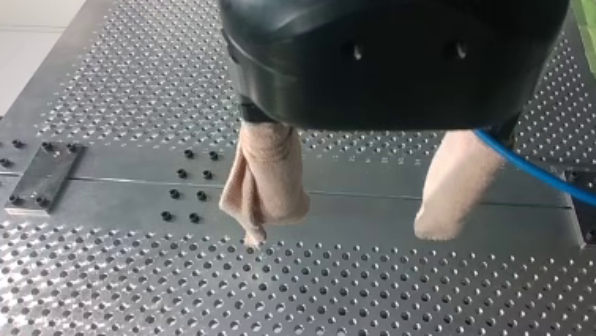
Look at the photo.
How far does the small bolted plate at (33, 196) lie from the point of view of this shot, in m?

0.532 m

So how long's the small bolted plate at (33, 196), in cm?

9.6 cm

